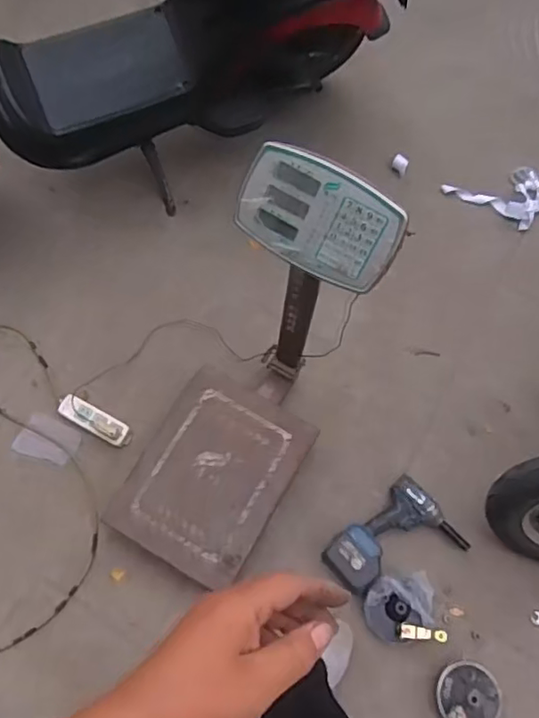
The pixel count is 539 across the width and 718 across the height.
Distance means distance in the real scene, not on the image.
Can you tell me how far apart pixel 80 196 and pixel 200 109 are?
41.1 cm

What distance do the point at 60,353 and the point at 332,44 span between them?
42.77 inches

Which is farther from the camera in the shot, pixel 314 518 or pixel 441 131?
pixel 441 131

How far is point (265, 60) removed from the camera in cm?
158.9

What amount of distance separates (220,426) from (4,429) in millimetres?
530

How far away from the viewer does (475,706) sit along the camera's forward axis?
1172mm

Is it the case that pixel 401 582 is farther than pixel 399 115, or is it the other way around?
pixel 399 115

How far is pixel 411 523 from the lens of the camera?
1.311 meters

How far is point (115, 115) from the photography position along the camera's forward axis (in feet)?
4.876

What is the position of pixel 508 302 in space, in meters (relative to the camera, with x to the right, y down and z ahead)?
(0.650, -0.154, 1.616)

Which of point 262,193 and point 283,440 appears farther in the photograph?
point 283,440

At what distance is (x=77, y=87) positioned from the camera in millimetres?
1436

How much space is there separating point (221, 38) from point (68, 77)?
40.1cm

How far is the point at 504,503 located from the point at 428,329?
573 mm

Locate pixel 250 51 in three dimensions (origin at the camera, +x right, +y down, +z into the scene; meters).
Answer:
(-0.049, -0.812, 1.563)

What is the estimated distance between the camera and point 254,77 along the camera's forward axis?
162.1 cm

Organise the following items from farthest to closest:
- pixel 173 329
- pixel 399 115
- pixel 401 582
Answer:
pixel 399 115, pixel 173 329, pixel 401 582

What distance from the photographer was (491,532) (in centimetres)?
134.6

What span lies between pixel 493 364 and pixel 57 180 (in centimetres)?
129.3

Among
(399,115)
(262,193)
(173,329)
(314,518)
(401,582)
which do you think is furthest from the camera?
(399,115)

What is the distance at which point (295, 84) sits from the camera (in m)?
1.655

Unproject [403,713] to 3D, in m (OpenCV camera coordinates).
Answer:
(0.271, 0.721, 1.208)

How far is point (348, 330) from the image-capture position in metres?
1.469
